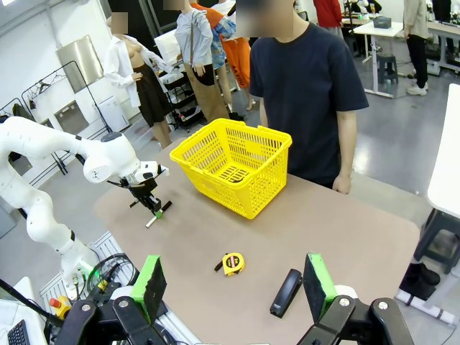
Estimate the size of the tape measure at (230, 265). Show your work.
Actual span ≈ 6.7 cm
Edges: (224, 273), (240, 254)
Apparent span = √((240 - 224)² + (273 - 254)²) = 25 px
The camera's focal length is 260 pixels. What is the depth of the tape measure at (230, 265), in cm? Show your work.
Depth = focal length × actual span / apparent span = 260 × 6.7 / 25 = 69.7 cm
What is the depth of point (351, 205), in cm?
73.3
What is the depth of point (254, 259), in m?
0.699
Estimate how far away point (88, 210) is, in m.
2.667
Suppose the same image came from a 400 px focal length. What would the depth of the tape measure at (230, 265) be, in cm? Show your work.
Depth = focal length × actual span / apparent span = 400 × 6.7 / 25 = 107.2 cm
